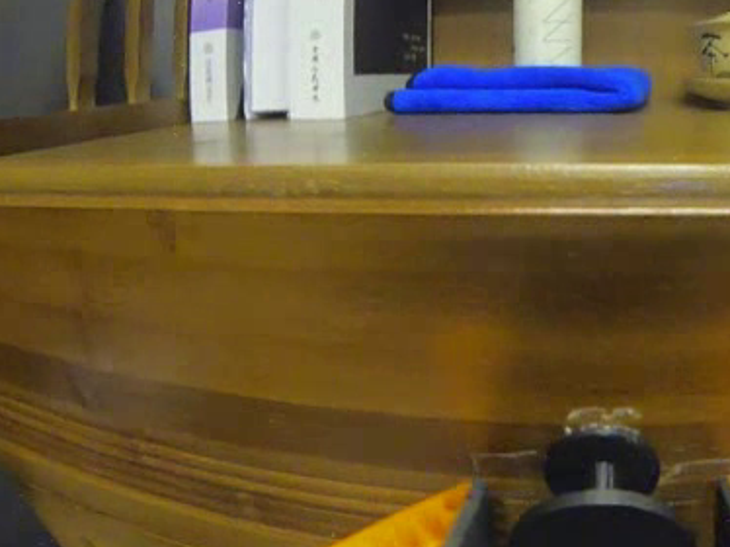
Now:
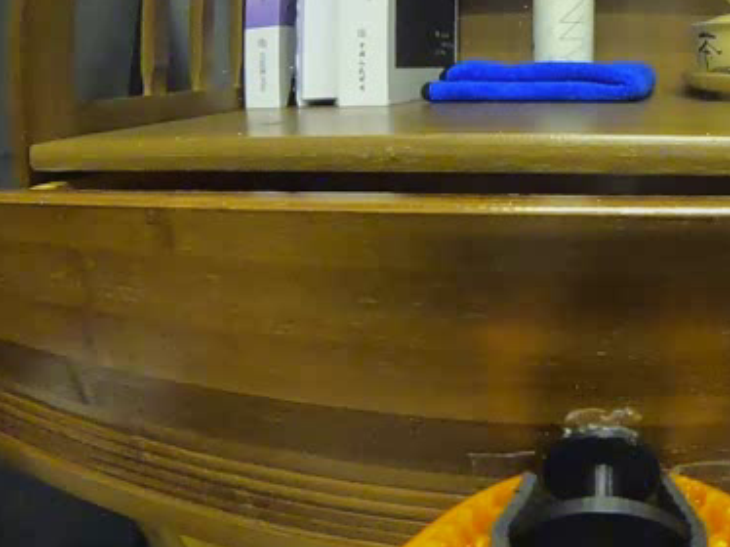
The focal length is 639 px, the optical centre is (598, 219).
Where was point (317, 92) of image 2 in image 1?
[266, 104]
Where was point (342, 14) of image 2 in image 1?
[294, 15]
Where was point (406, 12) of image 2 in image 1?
[368, 12]
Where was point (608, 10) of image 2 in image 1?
[597, 8]
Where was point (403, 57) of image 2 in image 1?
[362, 63]
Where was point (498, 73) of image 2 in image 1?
[473, 79]
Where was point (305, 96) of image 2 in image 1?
[254, 108]
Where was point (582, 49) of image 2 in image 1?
[569, 52]
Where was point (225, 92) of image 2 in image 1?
[167, 104]
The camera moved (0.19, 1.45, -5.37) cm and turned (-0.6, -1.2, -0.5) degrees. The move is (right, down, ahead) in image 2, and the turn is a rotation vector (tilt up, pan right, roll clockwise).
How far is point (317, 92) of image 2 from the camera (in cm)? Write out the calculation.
Same point in image 1: (266, 104)
Lens distortion: too large to triangulate
Depth by eye ≈ 38.7 cm
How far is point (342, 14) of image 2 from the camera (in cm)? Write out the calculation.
Same point in image 1: (294, 15)
Lens distortion: too large to triangulate
Depth by eye ≈ 36.2 cm
